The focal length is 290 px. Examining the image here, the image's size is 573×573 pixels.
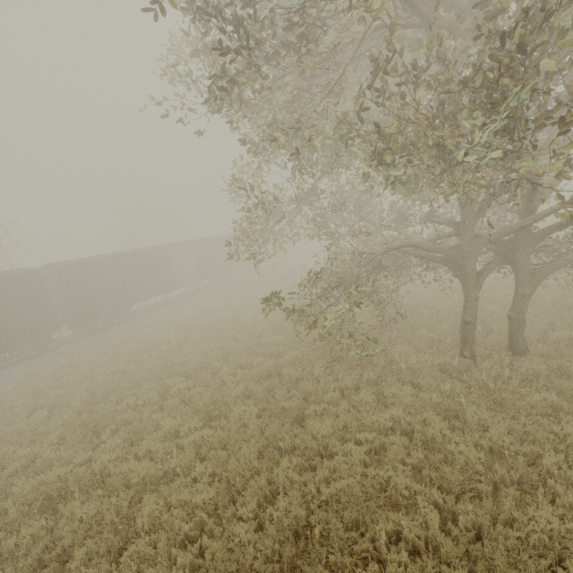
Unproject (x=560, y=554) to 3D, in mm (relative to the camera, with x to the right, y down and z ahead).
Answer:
(3818, 3731, 3986)

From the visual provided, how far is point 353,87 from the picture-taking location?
955 centimetres

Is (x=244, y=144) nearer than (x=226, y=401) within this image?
Yes

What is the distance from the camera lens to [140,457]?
7.71 meters

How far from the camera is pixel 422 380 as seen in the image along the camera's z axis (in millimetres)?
8250

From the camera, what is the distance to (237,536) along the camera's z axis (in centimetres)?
500

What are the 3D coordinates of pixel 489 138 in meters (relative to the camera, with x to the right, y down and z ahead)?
(2.33, -1.70, 3.29)

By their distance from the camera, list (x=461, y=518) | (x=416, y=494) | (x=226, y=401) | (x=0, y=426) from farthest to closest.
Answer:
(x=0, y=426) > (x=226, y=401) > (x=416, y=494) > (x=461, y=518)

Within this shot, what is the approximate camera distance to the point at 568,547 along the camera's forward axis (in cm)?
405

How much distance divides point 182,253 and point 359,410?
84.7ft

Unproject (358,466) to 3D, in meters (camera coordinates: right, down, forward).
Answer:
(1.39, 3.46, 5.52)

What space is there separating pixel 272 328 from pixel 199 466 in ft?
26.0

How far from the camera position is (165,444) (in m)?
7.49

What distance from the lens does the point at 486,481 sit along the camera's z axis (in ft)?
16.9

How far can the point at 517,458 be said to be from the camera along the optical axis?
5.68 m

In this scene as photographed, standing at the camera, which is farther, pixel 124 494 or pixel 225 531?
pixel 124 494

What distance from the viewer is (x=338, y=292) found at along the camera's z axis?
30.5 ft

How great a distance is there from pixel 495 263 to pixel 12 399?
18130 millimetres

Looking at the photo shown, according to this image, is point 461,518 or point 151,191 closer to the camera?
point 461,518

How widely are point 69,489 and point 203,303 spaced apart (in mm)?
15985

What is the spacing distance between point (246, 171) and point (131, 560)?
32.2 ft

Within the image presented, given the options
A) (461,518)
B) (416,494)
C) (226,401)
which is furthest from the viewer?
(226,401)
